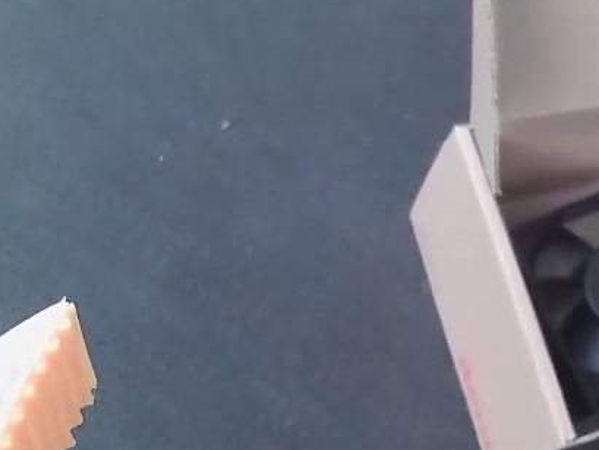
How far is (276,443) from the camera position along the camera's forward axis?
338 mm

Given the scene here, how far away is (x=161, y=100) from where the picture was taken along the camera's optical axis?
395 mm

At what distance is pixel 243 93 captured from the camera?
0.40 meters

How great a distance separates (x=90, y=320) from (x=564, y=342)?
0.21 meters

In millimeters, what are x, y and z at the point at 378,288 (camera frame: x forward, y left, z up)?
(370, -36, -29)

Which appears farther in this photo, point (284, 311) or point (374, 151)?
point (374, 151)

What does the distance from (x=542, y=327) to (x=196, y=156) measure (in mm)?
181

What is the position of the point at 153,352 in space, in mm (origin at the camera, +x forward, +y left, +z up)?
(348, 66, -56)

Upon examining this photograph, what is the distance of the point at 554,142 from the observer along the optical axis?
0.35 meters

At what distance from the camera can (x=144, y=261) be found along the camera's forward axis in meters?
0.36

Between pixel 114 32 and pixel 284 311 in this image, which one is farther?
pixel 114 32

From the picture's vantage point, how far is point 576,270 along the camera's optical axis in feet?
1.13

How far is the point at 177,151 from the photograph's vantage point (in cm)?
38.5

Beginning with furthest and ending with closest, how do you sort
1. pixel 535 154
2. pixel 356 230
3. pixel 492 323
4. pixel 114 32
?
pixel 114 32
pixel 356 230
pixel 535 154
pixel 492 323

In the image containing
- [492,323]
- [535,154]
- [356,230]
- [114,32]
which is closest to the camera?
[492,323]

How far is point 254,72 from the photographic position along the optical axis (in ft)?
1.33

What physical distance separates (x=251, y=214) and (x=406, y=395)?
0.358ft

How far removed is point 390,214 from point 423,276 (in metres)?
0.03

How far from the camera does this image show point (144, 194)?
14.76 inches

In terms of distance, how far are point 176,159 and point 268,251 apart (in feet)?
0.21

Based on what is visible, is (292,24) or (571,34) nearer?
(571,34)

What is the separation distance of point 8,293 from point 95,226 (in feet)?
0.18

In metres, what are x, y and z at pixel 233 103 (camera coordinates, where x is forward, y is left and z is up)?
(0.398, 0.033, 0.060)
